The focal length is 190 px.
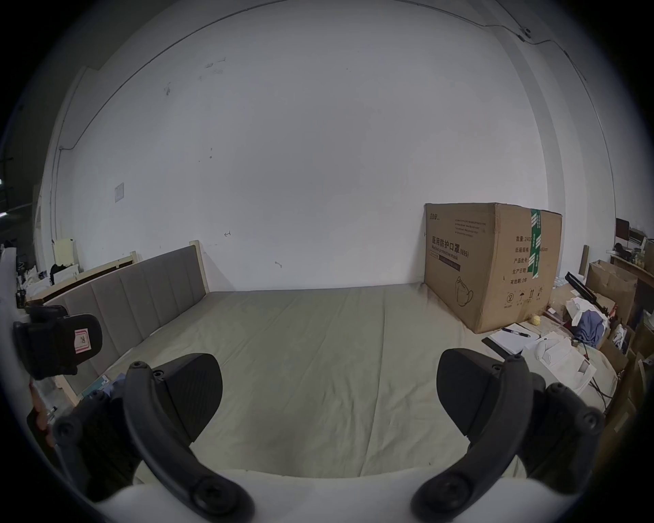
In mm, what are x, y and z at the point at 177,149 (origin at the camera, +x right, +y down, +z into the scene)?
(-1107, -834, 996)

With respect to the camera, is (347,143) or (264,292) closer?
(347,143)

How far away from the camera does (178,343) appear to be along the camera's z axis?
626 mm

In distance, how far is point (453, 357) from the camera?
71 millimetres

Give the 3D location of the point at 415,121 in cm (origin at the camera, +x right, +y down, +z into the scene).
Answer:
(54.4, -86.3, 90.6)

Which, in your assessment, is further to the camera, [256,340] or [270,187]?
[270,187]

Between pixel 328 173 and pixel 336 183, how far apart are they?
0.232 feet

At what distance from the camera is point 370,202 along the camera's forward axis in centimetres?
106.4

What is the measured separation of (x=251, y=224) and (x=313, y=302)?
2.002ft

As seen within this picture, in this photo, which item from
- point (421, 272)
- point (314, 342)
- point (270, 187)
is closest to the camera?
point (314, 342)

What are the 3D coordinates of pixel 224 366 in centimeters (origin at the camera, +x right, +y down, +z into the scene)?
(-34.1, 35.1, 53.2)

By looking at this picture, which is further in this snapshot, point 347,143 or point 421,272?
point 421,272

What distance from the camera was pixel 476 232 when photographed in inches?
23.18

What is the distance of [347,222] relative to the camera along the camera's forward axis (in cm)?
109.8

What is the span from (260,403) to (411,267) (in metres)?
1.080

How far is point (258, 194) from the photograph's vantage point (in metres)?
1.080

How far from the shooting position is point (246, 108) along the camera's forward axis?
0.928 m

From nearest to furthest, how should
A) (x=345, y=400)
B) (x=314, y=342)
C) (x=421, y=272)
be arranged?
(x=345, y=400)
(x=314, y=342)
(x=421, y=272)

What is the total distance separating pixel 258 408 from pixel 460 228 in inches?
37.88

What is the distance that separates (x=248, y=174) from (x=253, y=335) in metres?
0.913

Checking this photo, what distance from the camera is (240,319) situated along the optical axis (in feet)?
2.758

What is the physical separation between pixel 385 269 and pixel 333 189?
1.884 feet

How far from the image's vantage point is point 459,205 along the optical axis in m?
0.685
